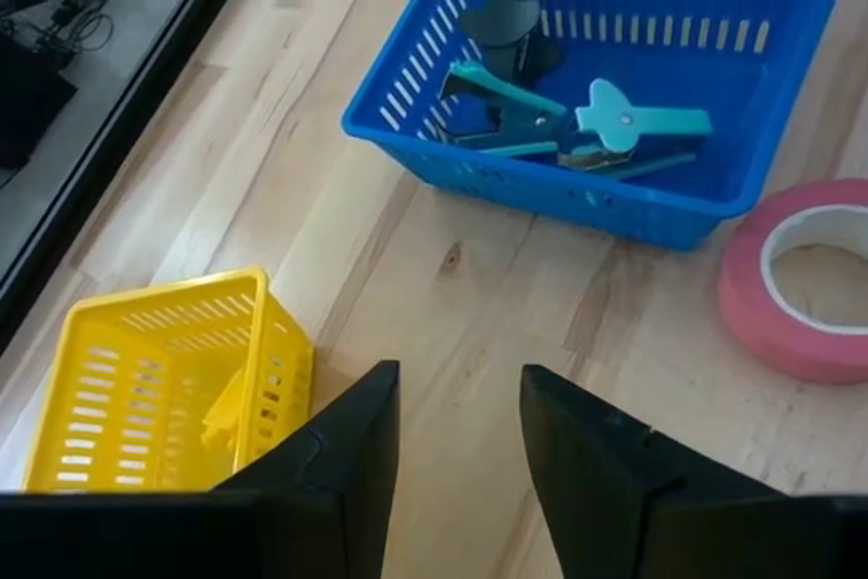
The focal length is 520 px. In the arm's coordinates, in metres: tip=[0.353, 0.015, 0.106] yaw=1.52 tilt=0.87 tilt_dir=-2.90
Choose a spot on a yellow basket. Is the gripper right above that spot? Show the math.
Yellow basket: pixel (153, 394)
Going straight down, the gripper lands at: (530, 464)
Gap right in the picture: about -0.186 m
Gap up in the picture: about 0.043 m
Picture right, in the arm's axes = (cos(yaw), sin(yaw)) = (cos(1.52), sin(1.52)) = (0.051, 0.999)
Picture up, in the arm's axes = (-sin(yaw), cos(yaw)) = (-0.999, 0.051)
Move = gap right * picture right + gap up * picture up = -0.186 * (0.051, 0.999) + 0.043 * (-0.999, 0.051) = (-0.052, -0.184) m
Goal = tip + move = (0.353, 0.015) + (-0.052, -0.184) = (0.301, -0.169) m
Length of the move = sqrt((-0.052)^2 + (-0.184)^2) = 0.191 m
Lined up (within 0.02 m)? 0.191 >= 0.02, so no
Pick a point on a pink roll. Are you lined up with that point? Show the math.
Pink roll: pixel (827, 274)
Going straight down, the gripper lands at: (530, 464)
Gap right in the picture: about 0.110 m
Gap up in the picture: about 0.057 m
Picture right, in the arm's axes = (cos(yaw), sin(yaw)) = (cos(1.52), sin(1.52)) = (0.051, 0.999)
Picture up, in the arm's axes = (-sin(yaw), cos(yaw)) = (-0.999, 0.051)
Move = gap right * picture right + gap up * picture up = 0.110 * (0.051, 0.999) + 0.057 * (-0.999, 0.051) = (-0.051, 0.113) m
Goal = tip + move = (0.353, 0.015) + (-0.051, 0.113) = (0.302, 0.128) m
Length of the move = sqrt((-0.051)^2 + 0.113^2) = 0.124 m
Lined up (within 0.02 m)? 0.124 >= 0.02, so no
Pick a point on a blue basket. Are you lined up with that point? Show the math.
Blue basket: pixel (585, 190)
Going straight down, the gripper lands at: (530, 464)
Gap right in the picture: about 0.033 m
Gap up in the picture: about 0.077 m
Picture right, in the arm's axes = (cos(yaw), sin(yaw)) = (cos(1.52), sin(1.52)) = (0.051, 0.999)
Picture up, in the arm's axes = (-sin(yaw), cos(yaw)) = (-0.999, 0.051)
Move = gap right * picture right + gap up * picture up = 0.033 * (0.051, 0.999) + 0.077 * (-0.999, 0.051) = (-0.075, 0.037) m
Goal = tip + move = (0.353, 0.015) + (-0.075, 0.037) = (0.278, 0.052) m
Length of the move = sqrt((-0.075)^2 + 0.037^2) = 0.084 m
Lined up (within 0.02 m)? 0.084 >= 0.02, so no
